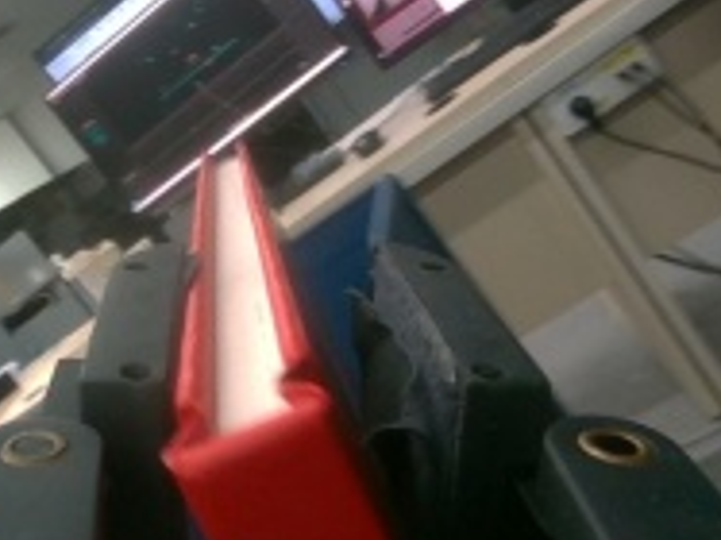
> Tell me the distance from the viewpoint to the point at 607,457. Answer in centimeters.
Approximately 7.3 cm
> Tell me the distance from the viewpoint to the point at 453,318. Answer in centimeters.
Approximately 8.7 cm
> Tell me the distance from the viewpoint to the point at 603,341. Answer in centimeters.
Approximately 203.8 cm
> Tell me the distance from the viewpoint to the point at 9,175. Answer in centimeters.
Approximately 469.4 cm
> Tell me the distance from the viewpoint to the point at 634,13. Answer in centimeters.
Approximately 137.3 cm
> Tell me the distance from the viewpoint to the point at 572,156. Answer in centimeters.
Approximately 145.4 cm
